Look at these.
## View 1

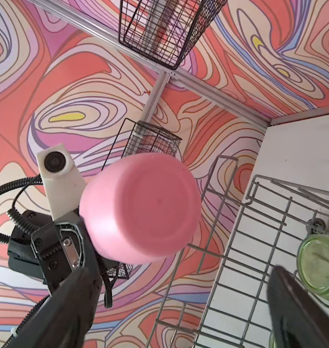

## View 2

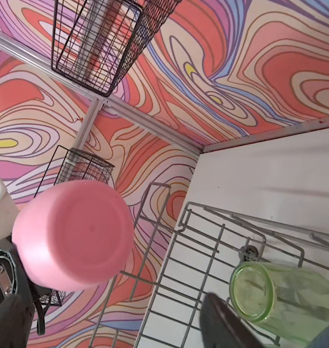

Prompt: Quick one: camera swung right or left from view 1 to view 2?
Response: Right.

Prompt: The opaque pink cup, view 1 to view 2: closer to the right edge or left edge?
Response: Left edge.

